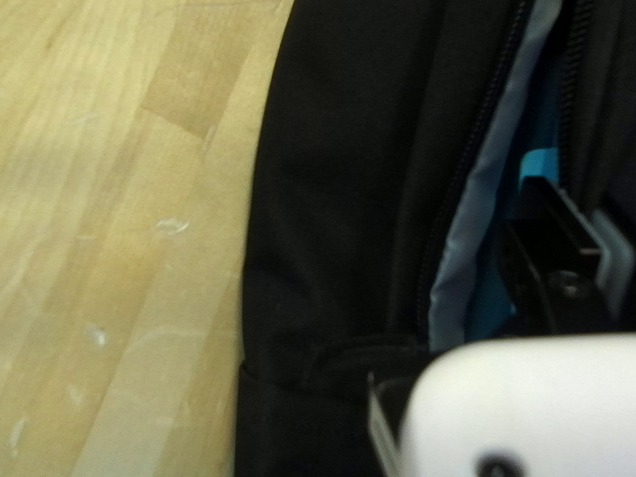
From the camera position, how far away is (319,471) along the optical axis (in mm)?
198

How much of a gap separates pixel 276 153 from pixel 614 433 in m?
0.161

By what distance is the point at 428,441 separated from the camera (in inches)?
3.09

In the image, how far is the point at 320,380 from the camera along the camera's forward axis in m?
0.198

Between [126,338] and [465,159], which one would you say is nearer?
[465,159]

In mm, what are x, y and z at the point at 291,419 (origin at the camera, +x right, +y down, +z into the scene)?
(-9, 63, 201)

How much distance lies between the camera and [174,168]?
203 millimetres

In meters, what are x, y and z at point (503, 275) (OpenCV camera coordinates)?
(0.052, 0.010, 0.156)

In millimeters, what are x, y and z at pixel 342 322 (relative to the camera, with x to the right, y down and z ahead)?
(9, 30, 204)

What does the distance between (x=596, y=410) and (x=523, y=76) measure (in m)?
0.103

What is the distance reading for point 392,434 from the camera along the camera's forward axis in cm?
9.5

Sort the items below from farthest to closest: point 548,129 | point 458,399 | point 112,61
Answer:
point 112,61 → point 548,129 → point 458,399

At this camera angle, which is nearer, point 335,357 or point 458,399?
point 458,399

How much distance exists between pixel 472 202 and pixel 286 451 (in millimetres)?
110

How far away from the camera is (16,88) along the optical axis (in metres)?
0.171

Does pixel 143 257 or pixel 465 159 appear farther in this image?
pixel 143 257

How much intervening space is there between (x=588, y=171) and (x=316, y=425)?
123mm

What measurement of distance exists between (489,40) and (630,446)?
116mm

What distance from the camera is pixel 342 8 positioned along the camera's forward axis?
0.218 meters

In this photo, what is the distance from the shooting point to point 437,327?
0.173 metres

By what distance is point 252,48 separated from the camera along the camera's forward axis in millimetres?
217

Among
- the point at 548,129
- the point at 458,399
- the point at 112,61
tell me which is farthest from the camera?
the point at 112,61
